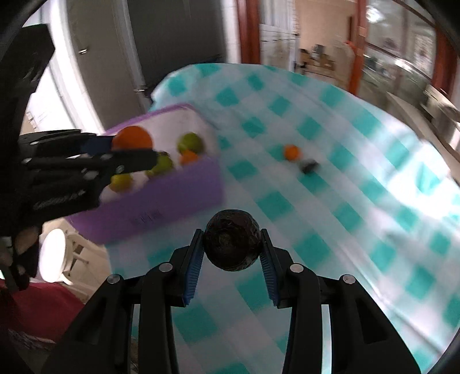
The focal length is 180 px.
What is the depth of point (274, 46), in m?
1.375
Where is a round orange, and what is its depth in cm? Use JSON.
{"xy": [189, 156], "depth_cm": 37.1}
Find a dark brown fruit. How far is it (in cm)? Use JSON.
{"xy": [232, 240], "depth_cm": 10.5}
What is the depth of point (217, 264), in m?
0.109
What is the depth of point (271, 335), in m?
0.187
